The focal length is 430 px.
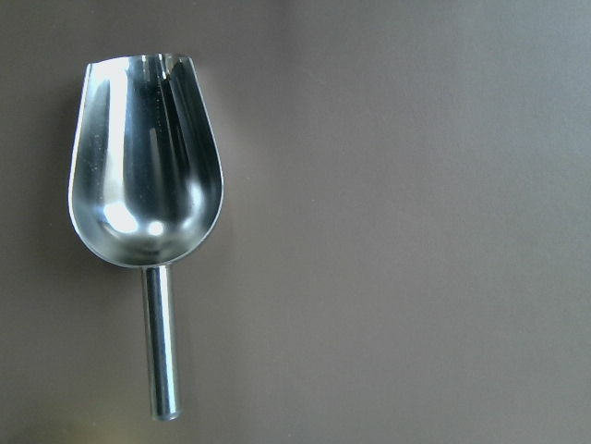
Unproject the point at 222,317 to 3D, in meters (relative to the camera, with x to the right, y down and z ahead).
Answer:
(-0.055, 0.071, 0.314)

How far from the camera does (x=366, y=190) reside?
308mm

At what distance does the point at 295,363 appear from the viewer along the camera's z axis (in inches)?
12.52

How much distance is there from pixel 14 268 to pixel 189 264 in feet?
0.42

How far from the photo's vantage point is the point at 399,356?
1.045 ft

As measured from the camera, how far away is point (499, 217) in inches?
12.25

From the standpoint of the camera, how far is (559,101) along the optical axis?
305mm

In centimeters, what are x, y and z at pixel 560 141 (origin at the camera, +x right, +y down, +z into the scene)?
(19.0, -5.7, 30.7)

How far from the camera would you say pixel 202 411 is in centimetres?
31.9

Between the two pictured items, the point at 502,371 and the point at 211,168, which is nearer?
the point at 211,168

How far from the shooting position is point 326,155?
0.31m

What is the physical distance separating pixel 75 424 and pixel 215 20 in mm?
311

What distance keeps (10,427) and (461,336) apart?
1.126 feet

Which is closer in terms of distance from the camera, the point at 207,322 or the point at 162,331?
the point at 162,331

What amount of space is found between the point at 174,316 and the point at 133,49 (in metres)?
0.19

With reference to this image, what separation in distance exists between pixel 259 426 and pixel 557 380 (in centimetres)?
22.7

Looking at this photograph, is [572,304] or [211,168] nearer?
[211,168]

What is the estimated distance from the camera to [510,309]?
0.32 metres

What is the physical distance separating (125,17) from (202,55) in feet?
0.20

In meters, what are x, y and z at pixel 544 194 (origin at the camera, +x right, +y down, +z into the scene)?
(0.180, -0.019, 0.310)

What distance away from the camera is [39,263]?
0.31m
